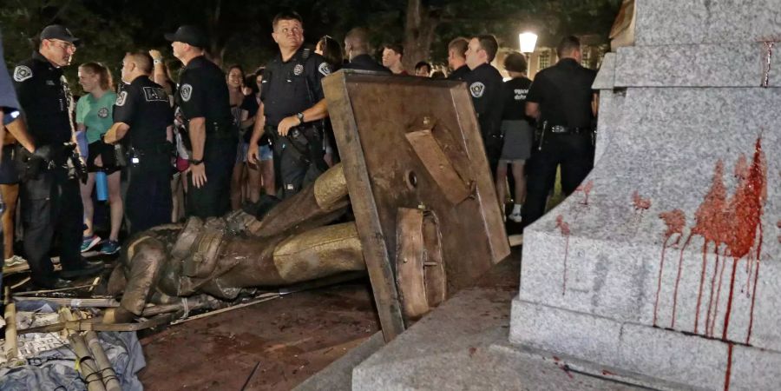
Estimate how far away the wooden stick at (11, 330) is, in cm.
336.5
